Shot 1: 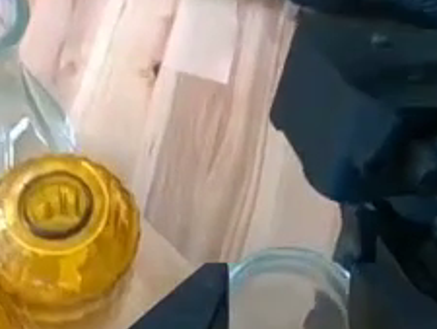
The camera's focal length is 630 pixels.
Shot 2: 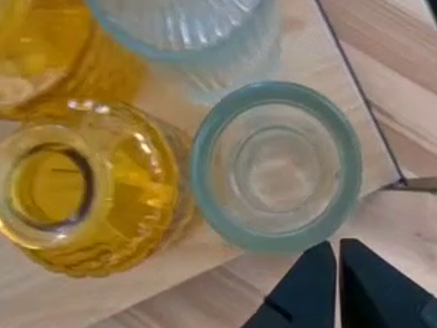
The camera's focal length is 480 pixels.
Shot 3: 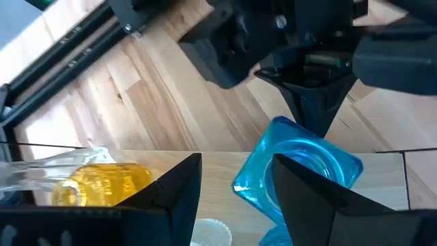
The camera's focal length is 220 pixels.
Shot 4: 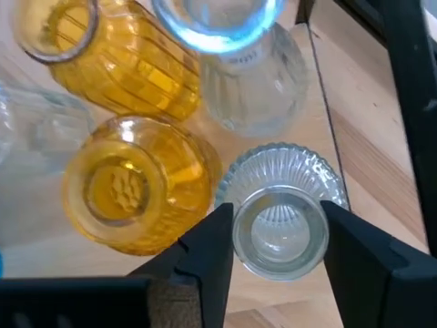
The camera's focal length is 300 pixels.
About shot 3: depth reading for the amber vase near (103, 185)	20.7 centimeters
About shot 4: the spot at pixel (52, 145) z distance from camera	19.2 centimeters
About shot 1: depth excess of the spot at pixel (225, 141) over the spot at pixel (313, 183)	23.3 centimeters
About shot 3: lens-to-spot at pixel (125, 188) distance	22.9 centimeters
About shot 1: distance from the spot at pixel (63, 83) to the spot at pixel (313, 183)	26.8 centimeters
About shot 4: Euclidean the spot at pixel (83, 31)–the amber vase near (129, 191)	6.7 centimeters
